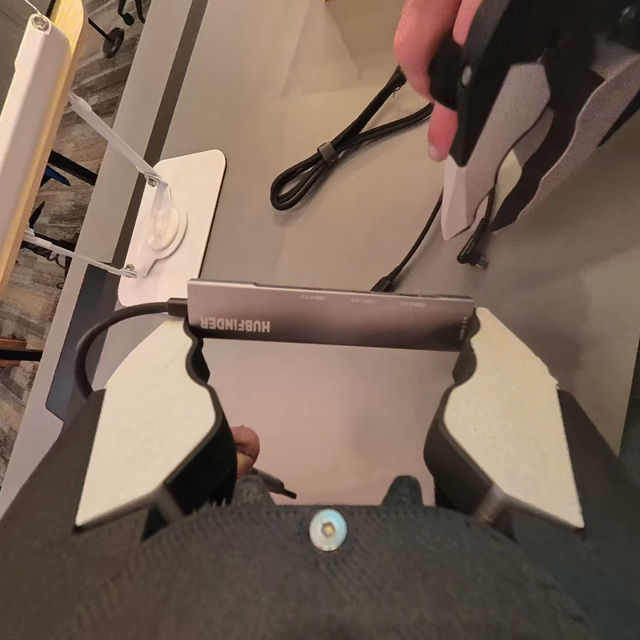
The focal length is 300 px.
**the depth at pixel (114, 49) in millimetres?**
About 2390 mm

**Pixel (17, 313) vs pixel (419, 582): is the first one nearer the camera?**
No

**ok so pixel (96, 56) and pixel (356, 48), which one is further away from the camera in this shot**
Pixel (96, 56)

**What's the range from the camera to pixel (335, 51) in millimetres?**
About 336 mm

**Compute the depth of pixel (575, 320) in camera coordinates. In millimetres, please.**
About 189 mm

**Between pixel (575, 320) and pixel (96, 56), how far is it in millimetres?**
About 3847 mm

**Say how far pixel (17, 313) is from pixel (335, 51). In millimetres, please.**
About 3124 mm

